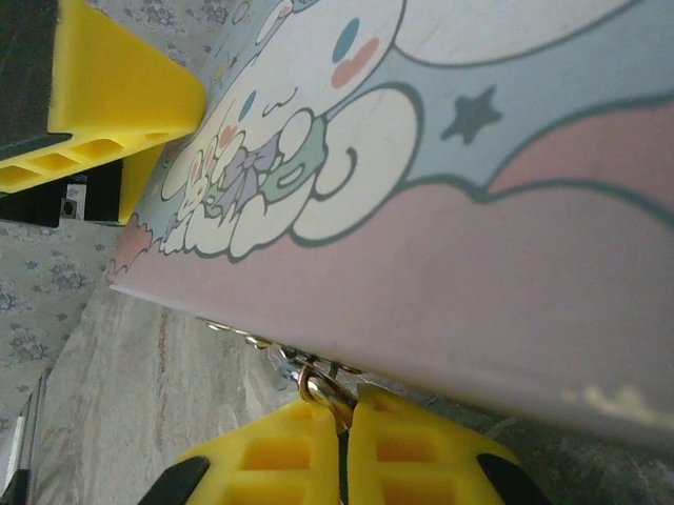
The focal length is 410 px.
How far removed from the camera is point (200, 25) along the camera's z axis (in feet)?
2.064

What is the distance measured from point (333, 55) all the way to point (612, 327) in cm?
6.0

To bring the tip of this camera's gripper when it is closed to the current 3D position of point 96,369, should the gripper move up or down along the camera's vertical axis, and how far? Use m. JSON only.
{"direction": "down", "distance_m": 0.075}

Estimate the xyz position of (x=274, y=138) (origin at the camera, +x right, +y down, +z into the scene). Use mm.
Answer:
(-12, -21, 76)

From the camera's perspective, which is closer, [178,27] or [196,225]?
[196,225]

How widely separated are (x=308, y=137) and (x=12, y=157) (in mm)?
83

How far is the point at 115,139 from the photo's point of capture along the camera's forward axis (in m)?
0.108

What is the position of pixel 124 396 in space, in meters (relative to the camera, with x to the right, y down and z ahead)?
(-0.155, 0.104, 0.295)

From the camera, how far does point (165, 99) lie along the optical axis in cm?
11.2

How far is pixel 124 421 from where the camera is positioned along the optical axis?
10.80 inches

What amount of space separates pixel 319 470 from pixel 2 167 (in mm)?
115

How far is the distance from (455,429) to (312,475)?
27mm

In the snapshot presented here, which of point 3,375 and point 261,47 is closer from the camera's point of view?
point 261,47

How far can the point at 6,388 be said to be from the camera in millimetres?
585

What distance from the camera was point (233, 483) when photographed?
0.191ft

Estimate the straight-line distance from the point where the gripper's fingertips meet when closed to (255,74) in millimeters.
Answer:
81

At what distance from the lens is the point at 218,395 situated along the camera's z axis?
19.7 centimetres

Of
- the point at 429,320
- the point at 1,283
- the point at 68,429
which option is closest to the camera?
the point at 429,320

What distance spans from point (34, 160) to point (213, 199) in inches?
2.37

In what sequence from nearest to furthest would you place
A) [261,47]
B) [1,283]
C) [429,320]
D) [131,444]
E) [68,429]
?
[429,320]
[261,47]
[131,444]
[68,429]
[1,283]

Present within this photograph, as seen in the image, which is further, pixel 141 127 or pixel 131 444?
pixel 131 444

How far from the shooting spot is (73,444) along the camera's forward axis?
0.341 m

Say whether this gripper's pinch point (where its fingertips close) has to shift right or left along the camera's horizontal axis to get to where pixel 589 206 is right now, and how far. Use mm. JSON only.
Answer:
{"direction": "right", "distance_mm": 19}

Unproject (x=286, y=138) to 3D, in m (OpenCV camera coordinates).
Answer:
(-0.009, -0.020, 0.072)

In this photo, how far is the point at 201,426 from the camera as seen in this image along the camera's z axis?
0.644 ft

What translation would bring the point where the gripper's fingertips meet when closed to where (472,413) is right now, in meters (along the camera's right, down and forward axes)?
(0.032, 0.005, 0.008)

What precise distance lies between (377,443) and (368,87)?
0.057 m
